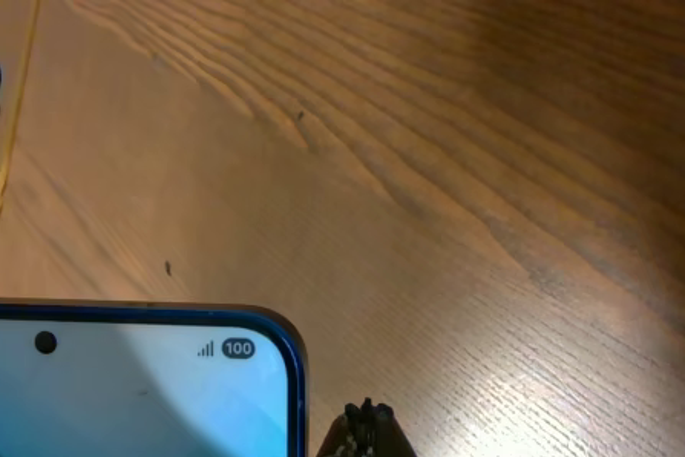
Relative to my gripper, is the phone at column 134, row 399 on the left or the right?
left
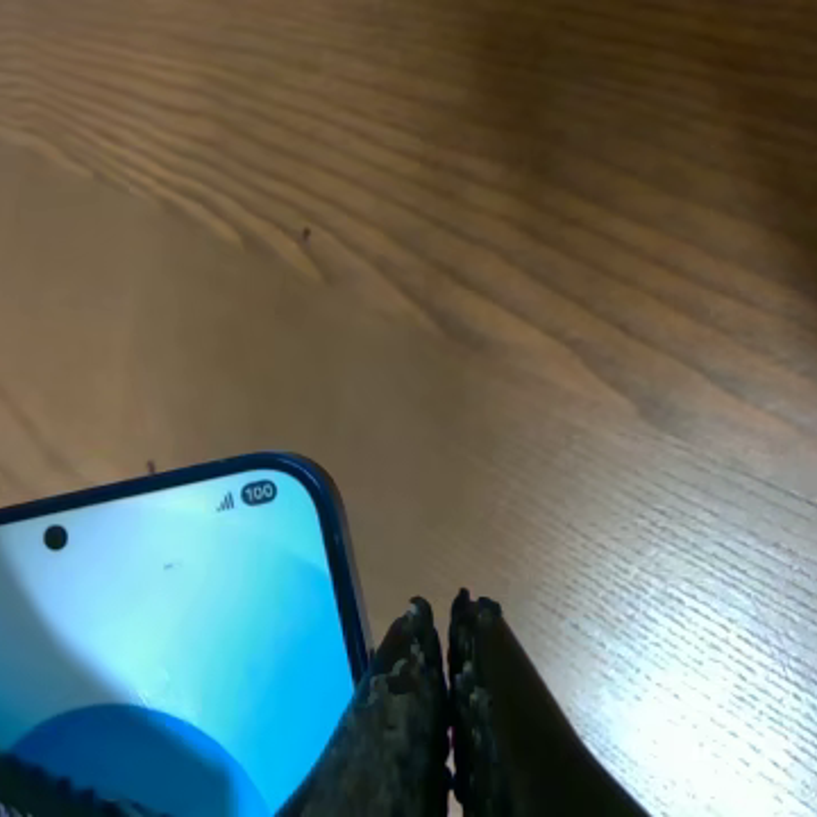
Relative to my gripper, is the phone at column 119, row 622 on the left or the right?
left
